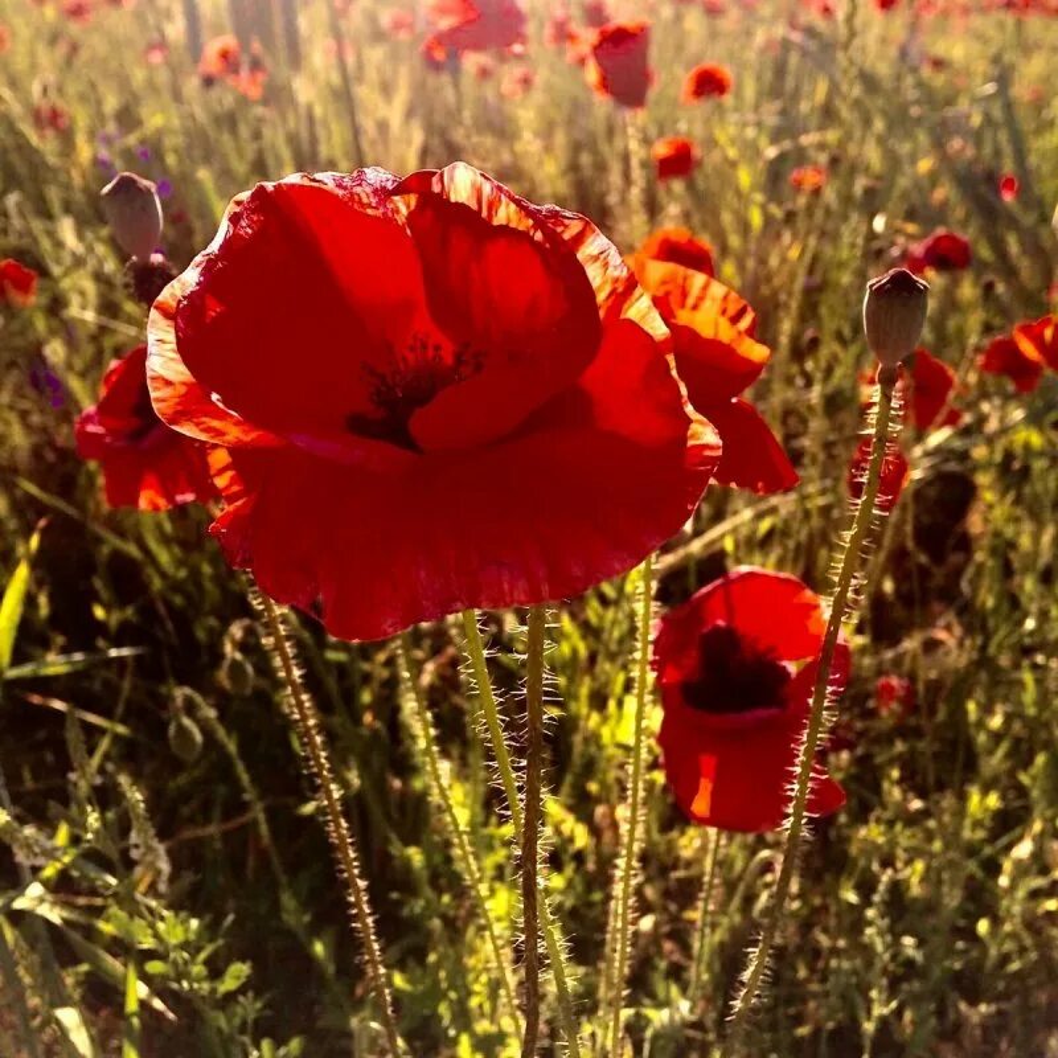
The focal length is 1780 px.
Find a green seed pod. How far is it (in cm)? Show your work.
Location: (894, 315)
Opposite edges: (886, 366), (902, 269)
Apparent size = sqrt((902 - 886)^2 + (366 - 269)^2) = 98 px
Physical size: about 1.4 cm
Depth = focal length * physical size / apparent size = 1780 * 1.4 / 98 = 25.4 cm
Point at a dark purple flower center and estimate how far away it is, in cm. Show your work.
Location: (411, 386)
Opposite edges: (359, 434), (467, 341)
Apparent size = sqrt((467 - 359)^2 + (434 - 341)^2) = 143 px
Physical size: about 2.0 cm
Depth = focal length * physical size / apparent size = 1780 * 2.0 / 143 = 24.9 cm
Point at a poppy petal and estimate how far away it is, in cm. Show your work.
Location: (750, 450)
Opposite edges: (677, 357), (778, 491)
Apparent size = sqrt((778 - 677)^2 + (491 - 357)^2) = 168 px
Physical size: about 2.5 cm
Depth = focal length * physical size / apparent size = 1780 * 2.5 / 168 = 26.5 cm
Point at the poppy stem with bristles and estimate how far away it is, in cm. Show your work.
Location: (817, 716)
Opposite edges: (733, 1049), (892, 372)
Apparent size = sqrt((892 - 733)^2 + (1049 - 372)^2) = 695 px
Physical size: about 10.4 cm
Depth = focal length * physical size / apparent size = 1780 * 10.4 / 695 = 26.6 cm
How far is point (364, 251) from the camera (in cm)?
24.6
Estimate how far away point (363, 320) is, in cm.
25.3
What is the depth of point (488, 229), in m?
0.231
